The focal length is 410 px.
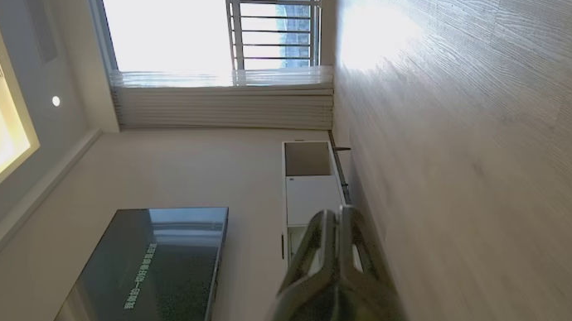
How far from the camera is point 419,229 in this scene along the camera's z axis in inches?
57.58

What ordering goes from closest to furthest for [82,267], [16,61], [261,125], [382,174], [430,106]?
[430,106], [382,174], [82,267], [16,61], [261,125]

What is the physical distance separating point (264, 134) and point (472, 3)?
2.837 m

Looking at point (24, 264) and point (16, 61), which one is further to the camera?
point (16, 61)

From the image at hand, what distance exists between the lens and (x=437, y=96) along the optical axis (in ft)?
4.025

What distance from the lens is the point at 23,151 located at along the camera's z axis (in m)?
3.186

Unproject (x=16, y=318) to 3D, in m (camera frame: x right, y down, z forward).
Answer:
(-1.330, 0.784, 2.177)

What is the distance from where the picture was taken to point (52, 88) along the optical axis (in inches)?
139.81

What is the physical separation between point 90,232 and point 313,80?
2084 millimetres

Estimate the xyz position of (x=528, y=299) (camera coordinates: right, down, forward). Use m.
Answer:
(0.484, 0.281, 0.774)

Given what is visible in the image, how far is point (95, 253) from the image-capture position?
7.848ft

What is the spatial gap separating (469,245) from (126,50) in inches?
139.17

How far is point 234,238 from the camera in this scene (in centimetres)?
251.0

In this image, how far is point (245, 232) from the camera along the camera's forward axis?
2.547 meters

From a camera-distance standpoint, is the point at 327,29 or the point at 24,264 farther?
the point at 327,29

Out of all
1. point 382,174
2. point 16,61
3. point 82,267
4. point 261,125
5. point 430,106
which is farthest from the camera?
point 261,125

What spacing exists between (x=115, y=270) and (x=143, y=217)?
0.443 m

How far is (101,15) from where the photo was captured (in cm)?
363.2

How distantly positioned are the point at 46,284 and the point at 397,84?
83.37 inches

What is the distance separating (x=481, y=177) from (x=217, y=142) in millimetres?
2887

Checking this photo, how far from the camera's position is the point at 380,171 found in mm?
1988

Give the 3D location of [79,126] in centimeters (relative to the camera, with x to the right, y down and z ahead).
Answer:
(-181.8, -29.8, 386.5)
